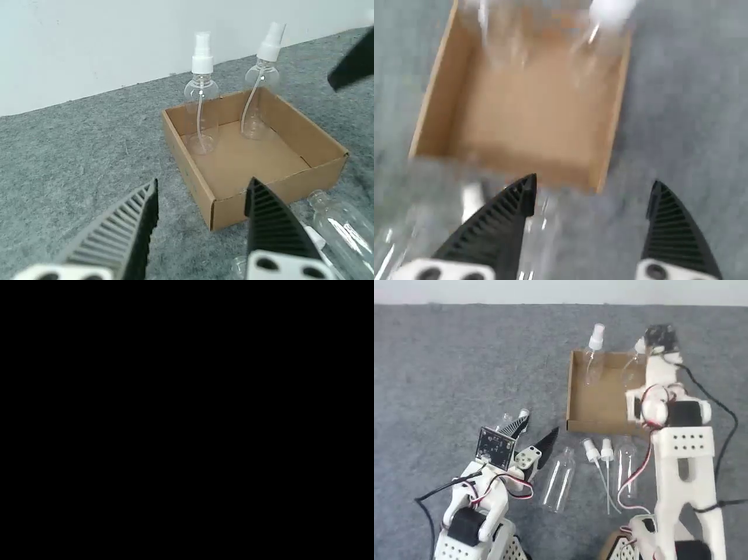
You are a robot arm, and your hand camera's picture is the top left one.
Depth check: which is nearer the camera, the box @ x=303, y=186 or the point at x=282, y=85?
Pretty sure it's the box @ x=303, y=186.
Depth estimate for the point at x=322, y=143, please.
Looks like 29.3 centimeters.
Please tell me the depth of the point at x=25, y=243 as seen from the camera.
The depth is 25.4 centimeters.
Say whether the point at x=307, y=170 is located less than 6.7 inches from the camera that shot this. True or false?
false
